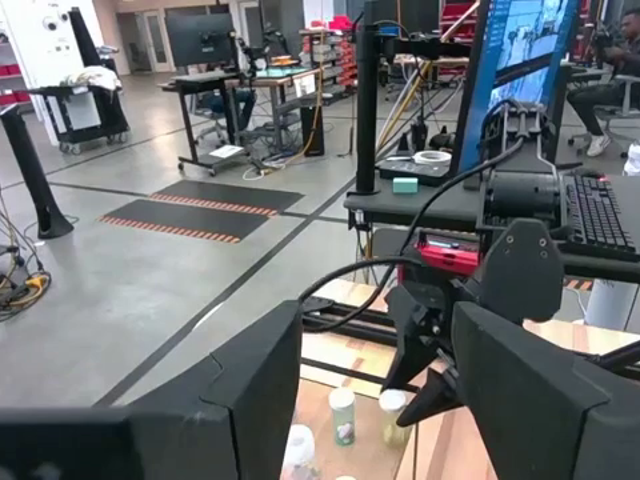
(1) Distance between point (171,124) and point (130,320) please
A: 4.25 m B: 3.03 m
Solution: A
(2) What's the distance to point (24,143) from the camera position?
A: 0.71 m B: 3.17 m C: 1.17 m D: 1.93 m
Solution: B
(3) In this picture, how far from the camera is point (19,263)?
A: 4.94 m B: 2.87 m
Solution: B
